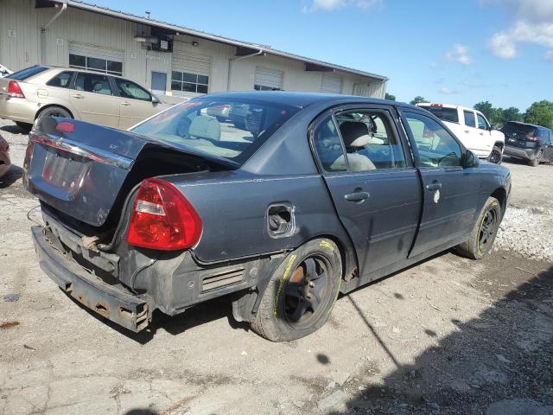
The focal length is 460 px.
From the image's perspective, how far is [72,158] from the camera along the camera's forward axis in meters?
2.86

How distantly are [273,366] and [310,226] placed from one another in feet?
3.08

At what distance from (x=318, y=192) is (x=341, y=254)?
64cm

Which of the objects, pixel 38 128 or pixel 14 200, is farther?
pixel 14 200

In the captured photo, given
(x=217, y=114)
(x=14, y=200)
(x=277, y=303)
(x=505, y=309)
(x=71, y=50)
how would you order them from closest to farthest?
(x=277, y=303)
(x=217, y=114)
(x=505, y=309)
(x=14, y=200)
(x=71, y=50)

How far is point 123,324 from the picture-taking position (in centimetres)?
256

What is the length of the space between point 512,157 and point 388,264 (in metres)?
19.8

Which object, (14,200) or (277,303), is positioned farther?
(14,200)

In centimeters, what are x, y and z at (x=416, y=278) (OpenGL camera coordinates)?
(146, -74, -481)

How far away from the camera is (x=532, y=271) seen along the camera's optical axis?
5.55 meters

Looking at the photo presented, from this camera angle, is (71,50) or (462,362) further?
(71,50)

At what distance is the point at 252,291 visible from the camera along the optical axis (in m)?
2.94

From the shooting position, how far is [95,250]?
2746 millimetres

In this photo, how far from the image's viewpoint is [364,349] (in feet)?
10.9

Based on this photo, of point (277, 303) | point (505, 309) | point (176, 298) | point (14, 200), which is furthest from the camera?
point (14, 200)

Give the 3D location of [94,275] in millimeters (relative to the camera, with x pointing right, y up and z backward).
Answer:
(-1144, -427, -2902)

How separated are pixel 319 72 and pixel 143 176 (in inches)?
961

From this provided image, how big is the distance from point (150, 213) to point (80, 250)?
738mm

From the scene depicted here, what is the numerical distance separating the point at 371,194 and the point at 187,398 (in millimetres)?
1889

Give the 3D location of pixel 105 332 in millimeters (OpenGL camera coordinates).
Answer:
(-1171, -857, -3166)

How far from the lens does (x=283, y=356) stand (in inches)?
122

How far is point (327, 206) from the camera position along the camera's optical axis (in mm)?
3127

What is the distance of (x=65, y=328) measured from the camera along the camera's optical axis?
316 cm
